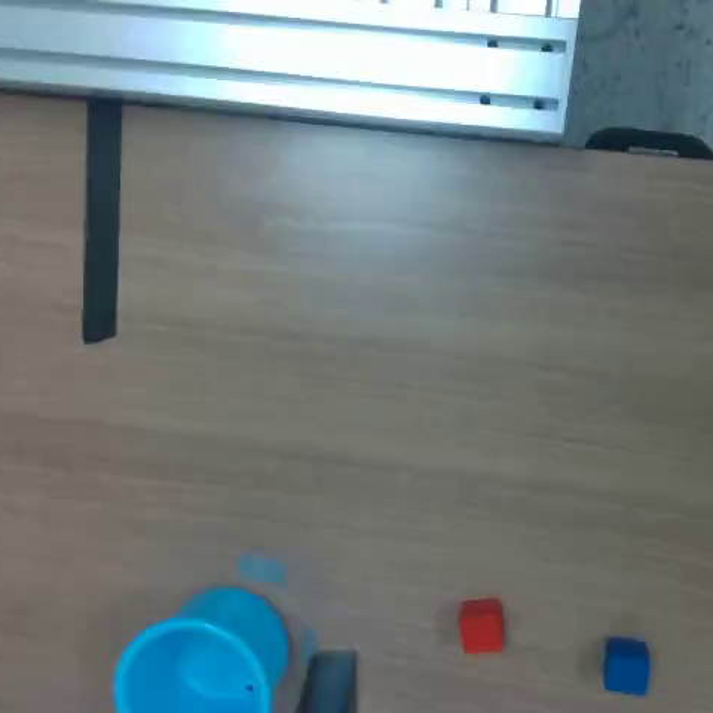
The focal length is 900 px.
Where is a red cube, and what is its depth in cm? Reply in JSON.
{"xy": [479, 626], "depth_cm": 58.4}
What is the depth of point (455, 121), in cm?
50.4
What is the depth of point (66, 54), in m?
0.531
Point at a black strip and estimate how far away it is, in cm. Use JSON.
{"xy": [101, 223], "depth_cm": 59.4}
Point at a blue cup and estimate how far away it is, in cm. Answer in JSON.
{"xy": [202, 661], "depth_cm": 63.2}
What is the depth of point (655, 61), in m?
1.173
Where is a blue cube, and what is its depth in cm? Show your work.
Pixel: (626, 664)
Opposite edges: (602, 663), (651, 668)
Size in the image = sqrt((651 - 602)**2 + (668 - 663)**2) = 49 px
Physical size ~ 3.0 cm
Depth = focal length * physical size / size in the image = 900 * 3.0 / 49 = 55.1 cm
